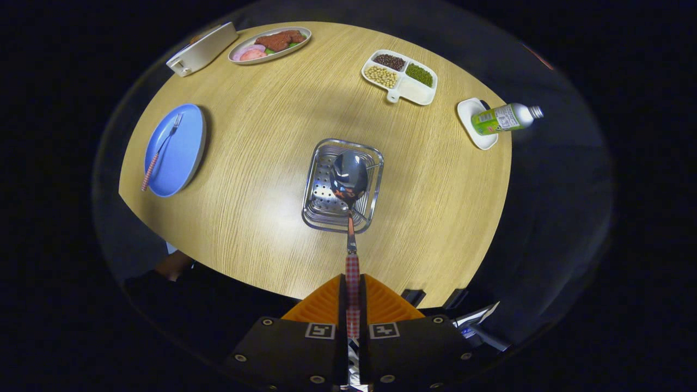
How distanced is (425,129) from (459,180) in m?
0.135

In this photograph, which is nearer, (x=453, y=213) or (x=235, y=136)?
(x=235, y=136)

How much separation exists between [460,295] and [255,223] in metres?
0.518

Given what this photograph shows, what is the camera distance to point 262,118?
0.239 m

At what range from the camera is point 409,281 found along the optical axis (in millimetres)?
320

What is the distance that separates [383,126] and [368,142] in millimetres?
44

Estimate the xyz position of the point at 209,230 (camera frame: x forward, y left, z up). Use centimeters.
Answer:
(24.1, 25.6, -5.5)

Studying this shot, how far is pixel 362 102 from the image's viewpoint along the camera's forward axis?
0.258 meters

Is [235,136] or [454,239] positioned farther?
[454,239]

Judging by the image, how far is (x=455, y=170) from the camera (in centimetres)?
30.4

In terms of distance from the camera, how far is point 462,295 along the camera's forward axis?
351 millimetres

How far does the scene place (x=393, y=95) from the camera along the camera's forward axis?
0.810ft

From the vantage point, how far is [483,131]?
281 mm

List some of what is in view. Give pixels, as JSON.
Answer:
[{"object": "plate", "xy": [185, 163]}, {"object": "fork", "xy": [150, 168]}, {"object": "holder", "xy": [324, 193]}]

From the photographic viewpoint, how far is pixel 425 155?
0.289 m

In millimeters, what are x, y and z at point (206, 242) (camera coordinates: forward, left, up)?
(241, 273, -83)

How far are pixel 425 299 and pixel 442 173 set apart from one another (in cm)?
32.6

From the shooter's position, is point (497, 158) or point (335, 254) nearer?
point (335, 254)
